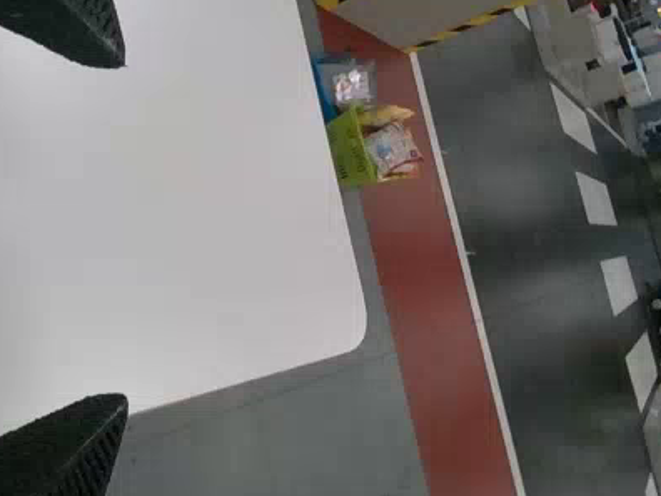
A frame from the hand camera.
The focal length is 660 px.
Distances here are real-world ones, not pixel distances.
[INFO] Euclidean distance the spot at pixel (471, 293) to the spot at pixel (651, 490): 3.69 metres
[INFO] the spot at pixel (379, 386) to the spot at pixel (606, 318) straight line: 4.27 metres
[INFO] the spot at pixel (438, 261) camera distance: 2.94 metres
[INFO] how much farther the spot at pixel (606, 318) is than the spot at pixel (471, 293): 2.61 metres
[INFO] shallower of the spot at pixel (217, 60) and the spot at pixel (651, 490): the spot at pixel (217, 60)
